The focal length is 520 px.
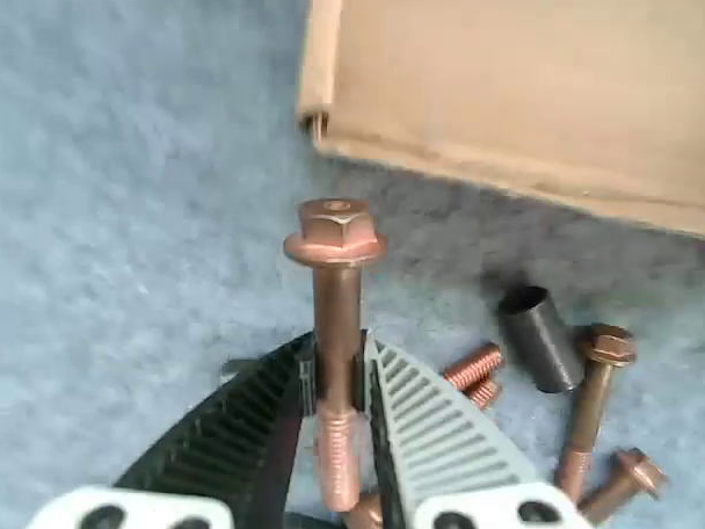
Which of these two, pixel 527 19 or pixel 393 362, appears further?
pixel 527 19

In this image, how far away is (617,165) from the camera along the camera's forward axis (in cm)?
17.2

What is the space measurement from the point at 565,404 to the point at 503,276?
5.6 cm

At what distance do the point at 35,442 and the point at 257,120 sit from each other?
13.1cm

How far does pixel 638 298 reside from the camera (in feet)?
0.625

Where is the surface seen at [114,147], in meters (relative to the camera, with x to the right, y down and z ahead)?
(-0.072, -0.035, 0.159)

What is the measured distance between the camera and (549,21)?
0.536ft

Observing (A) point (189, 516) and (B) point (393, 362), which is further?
(B) point (393, 362)

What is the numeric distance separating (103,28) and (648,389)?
22.2 cm

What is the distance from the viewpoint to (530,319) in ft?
0.546

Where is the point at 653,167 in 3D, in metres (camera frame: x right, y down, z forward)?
(0.099, -0.032, 0.173)

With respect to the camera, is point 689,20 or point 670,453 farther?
point 670,453

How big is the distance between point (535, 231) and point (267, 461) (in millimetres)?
127

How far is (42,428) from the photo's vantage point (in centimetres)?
17.5

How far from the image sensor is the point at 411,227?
0.575ft

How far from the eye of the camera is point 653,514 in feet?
0.690

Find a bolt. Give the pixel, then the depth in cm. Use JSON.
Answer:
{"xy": [335, 282], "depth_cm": 11.8}

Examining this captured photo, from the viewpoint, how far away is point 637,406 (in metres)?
0.200
